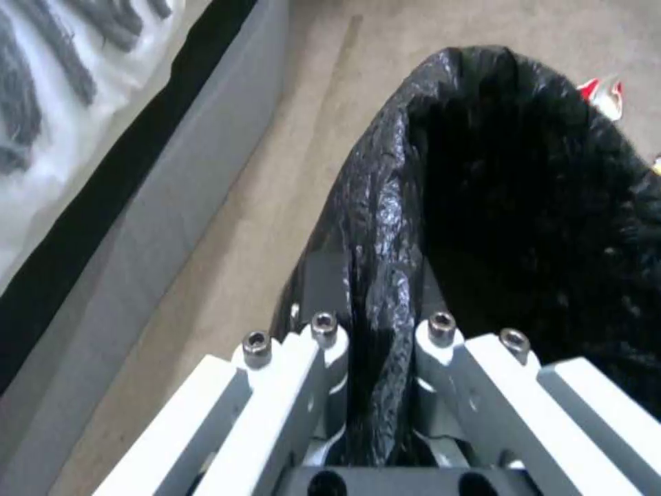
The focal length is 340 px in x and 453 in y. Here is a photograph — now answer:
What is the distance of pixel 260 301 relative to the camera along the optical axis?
2.014ft

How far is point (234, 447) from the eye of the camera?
6.2 centimetres

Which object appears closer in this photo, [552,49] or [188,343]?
[188,343]

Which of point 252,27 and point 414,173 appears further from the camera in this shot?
point 252,27

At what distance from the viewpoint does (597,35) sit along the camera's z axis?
0.922 metres

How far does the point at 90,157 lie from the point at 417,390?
415 mm

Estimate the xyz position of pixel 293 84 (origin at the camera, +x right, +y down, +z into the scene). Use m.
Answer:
(-0.104, -0.361, 0.996)

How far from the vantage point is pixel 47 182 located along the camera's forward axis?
0.309 meters

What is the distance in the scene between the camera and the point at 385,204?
0.113 meters

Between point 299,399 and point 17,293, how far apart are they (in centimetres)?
41.3

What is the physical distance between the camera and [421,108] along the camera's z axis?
0.436ft

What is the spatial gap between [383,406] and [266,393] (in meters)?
0.034

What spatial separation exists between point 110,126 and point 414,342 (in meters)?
0.432

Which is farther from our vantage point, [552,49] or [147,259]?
[552,49]

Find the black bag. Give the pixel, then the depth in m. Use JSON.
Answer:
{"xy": [386, 275], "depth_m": 0.102}

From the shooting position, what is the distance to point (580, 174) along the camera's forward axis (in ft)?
0.568

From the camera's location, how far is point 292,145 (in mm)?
841

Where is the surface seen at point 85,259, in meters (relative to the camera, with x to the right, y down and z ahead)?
(-0.314, 0.012, 0.430)
